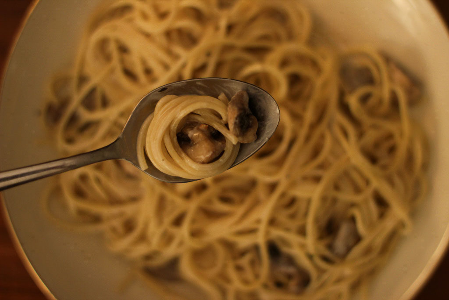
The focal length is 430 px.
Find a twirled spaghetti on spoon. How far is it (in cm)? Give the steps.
Position in the image: (196, 134)
Edges: (137, 149), (255, 117)
Size in the image = sqrt((255 - 137)^2 + (149 - 117)^2) = 122 px
Real size: about 5.0 cm
Distance from the camera = focal length * real size / size in the image = 430 * 5.0 / 122 = 17.6 cm
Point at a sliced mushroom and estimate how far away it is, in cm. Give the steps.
Position in the image: (241, 118)
Edges: (236, 92), (247, 142)
Size in the image = sqrt((247 - 236)^2 + (142 - 92)^2) = 51 px
Real size: about 2.0 cm
Distance from the camera = focal length * real size / size in the image = 430 * 2.0 / 51 = 16.9 cm
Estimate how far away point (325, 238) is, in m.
0.242
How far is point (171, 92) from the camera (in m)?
0.191
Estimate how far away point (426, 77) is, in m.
0.231
